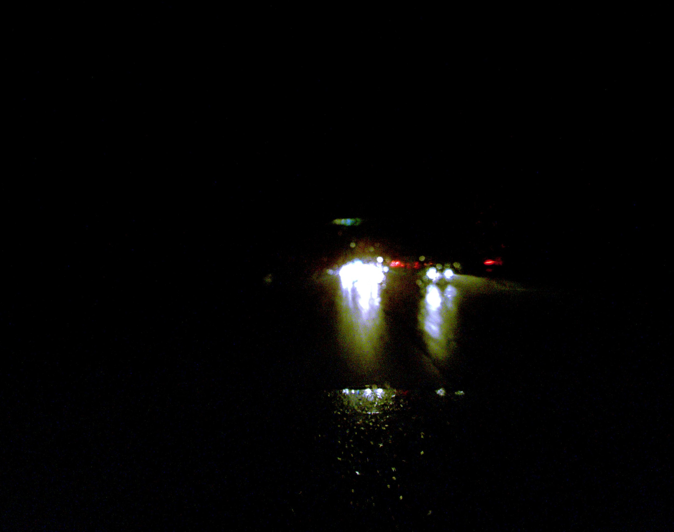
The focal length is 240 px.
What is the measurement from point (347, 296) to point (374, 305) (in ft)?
11.3

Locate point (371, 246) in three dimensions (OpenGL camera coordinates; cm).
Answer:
(40, 27, -285)

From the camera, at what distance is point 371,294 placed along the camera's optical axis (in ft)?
43.1

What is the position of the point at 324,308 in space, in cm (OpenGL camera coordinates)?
(-54, -157, -935)

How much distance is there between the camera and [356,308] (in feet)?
30.9

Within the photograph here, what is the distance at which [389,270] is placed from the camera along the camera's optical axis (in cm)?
5741

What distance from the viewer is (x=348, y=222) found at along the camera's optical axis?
2046 centimetres

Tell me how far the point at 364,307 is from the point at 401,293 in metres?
4.86

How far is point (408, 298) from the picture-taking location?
11.3 meters

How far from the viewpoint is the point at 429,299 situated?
10.9 metres

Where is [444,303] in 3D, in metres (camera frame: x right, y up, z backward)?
(4.30, -1.41, -9.62)

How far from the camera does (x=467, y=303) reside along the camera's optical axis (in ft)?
31.3

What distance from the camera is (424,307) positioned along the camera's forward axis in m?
8.87

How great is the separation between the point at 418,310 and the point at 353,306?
2.52 m

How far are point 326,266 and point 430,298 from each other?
47303mm

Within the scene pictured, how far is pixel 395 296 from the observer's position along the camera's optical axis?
40.4 feet
